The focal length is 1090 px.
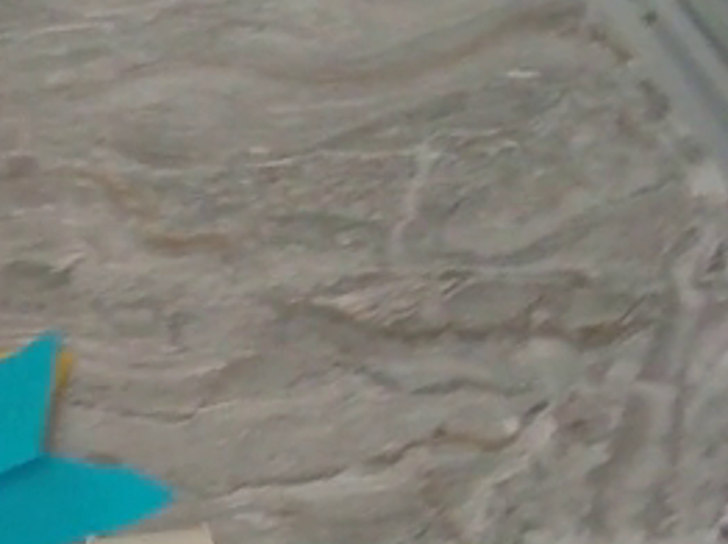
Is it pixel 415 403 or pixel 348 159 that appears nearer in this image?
pixel 415 403

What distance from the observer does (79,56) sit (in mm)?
433

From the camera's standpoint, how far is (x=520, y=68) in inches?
17.14

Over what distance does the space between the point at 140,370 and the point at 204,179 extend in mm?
85

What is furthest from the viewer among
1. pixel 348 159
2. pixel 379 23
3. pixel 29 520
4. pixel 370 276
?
pixel 379 23

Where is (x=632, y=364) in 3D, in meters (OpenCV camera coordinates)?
(0.081, 0.029, 0.353)

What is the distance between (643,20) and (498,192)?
13.3 cm

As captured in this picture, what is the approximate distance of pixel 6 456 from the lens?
31.1 cm

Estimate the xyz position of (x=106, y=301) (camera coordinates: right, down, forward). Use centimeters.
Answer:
(-8.6, 1.0, 35.8)

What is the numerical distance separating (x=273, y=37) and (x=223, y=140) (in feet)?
0.202

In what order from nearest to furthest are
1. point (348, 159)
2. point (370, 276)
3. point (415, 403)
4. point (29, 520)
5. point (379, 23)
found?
point (29, 520)
point (415, 403)
point (370, 276)
point (348, 159)
point (379, 23)

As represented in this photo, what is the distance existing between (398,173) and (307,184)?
0.033 m

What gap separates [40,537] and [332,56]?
0.739 feet

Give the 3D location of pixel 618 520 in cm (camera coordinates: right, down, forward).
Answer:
(7.0, 7.0, 32.0)

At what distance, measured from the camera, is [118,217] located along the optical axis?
1.249 feet

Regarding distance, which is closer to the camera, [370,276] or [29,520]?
[29,520]

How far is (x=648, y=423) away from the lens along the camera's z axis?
340 millimetres

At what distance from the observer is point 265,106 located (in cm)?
41.8

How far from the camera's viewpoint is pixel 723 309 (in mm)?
367

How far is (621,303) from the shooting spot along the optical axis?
36.7 centimetres

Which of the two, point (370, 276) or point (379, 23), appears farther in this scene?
point (379, 23)

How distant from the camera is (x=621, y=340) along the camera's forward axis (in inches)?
14.11
